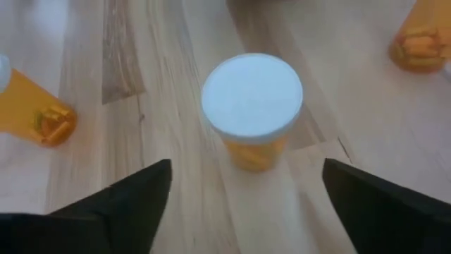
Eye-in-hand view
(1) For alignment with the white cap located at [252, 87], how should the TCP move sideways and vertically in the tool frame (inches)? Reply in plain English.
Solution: In the wrist camera view, aligning the jaws with the white cap located at [252, 87] takes a move of 0.1 in right and 1.4 in up.
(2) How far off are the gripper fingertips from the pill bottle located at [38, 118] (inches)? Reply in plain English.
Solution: The distance separating the pill bottle located at [38, 118] from the fingertips is 6.3 in.
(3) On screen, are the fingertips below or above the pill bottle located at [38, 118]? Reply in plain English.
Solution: In the camera image, the fingertips are below the pill bottle located at [38, 118].
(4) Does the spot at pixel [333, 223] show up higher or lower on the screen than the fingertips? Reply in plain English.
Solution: The spot at pixel [333, 223] is lower in the picture.
